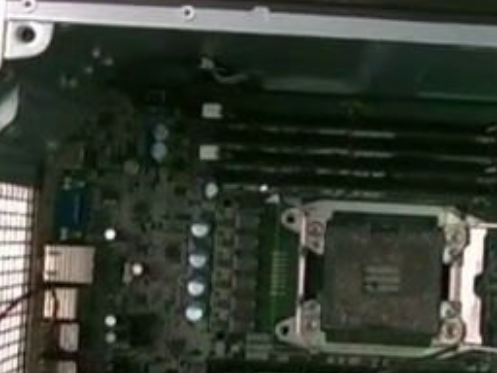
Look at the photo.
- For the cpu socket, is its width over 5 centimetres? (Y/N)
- Y.
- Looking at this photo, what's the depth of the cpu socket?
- 38.6 centimetres.
